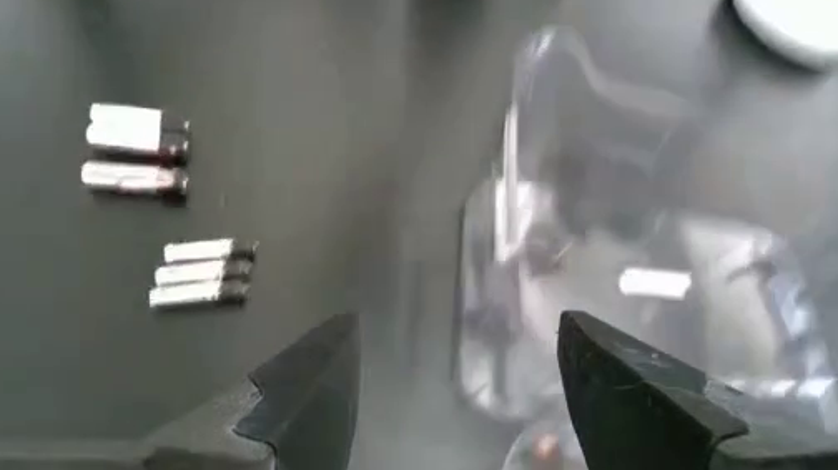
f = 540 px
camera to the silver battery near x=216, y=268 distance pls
Approximately 27.8 centimeters
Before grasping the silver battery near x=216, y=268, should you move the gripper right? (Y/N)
N
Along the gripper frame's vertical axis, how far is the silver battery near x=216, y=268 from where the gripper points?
Down by 5.4 centimeters
